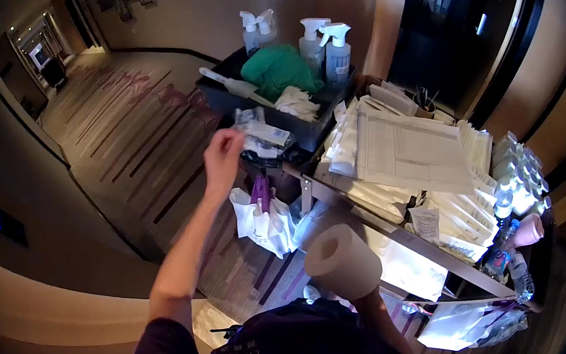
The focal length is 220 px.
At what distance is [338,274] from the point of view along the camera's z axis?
0.305 metres

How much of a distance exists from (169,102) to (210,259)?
1549mm

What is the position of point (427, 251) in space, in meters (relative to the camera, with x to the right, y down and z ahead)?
(0.348, 0.182, 0.427)

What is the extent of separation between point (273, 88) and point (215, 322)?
148.9cm

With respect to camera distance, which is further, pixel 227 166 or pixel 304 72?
pixel 304 72

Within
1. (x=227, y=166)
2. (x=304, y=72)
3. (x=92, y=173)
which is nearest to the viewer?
(x=227, y=166)

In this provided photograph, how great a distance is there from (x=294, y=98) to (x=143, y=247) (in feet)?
5.591

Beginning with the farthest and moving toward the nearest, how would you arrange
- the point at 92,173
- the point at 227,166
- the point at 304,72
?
the point at 92,173, the point at 304,72, the point at 227,166

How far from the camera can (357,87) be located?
24.82 inches

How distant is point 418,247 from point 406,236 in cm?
5.4

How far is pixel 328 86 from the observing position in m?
0.577

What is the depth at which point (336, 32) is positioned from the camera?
427mm

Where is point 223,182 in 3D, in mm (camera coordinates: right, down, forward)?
(-112, 10, 410)

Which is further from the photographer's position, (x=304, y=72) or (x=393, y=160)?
(x=304, y=72)

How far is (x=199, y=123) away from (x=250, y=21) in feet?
4.799

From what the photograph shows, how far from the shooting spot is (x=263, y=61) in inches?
19.96

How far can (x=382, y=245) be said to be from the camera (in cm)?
60.8

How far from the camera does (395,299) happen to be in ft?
3.379

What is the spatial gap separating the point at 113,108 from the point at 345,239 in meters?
2.712

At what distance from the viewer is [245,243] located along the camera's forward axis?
4.904ft

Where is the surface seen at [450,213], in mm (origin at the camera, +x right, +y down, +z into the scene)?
(371, 85, 379)

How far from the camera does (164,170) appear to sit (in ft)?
5.510
